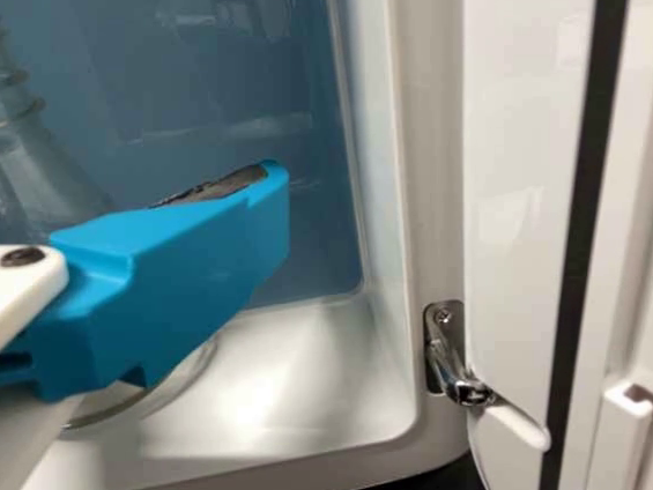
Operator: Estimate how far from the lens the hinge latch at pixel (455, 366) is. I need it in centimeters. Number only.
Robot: 14.3
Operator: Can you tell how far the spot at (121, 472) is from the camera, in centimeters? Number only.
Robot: 17.2
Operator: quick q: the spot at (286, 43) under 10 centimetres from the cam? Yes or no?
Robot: No.
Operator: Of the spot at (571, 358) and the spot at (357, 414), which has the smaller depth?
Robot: spot at (571, 358)
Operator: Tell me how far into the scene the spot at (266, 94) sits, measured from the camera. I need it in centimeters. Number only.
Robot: 20.1
